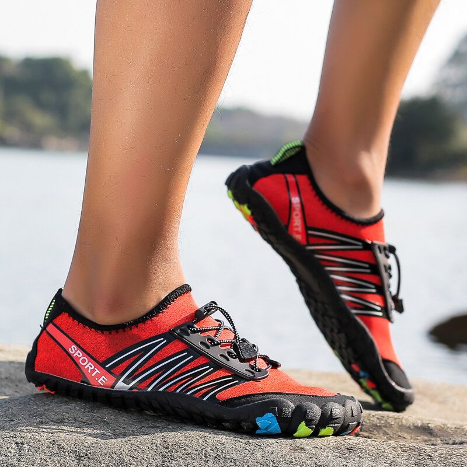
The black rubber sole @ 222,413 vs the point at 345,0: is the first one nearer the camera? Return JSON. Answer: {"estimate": true}
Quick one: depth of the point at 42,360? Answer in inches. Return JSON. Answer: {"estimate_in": 32.9}
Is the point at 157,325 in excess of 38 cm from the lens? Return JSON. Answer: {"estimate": true}
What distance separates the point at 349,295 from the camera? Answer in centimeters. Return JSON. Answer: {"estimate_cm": 101.4}
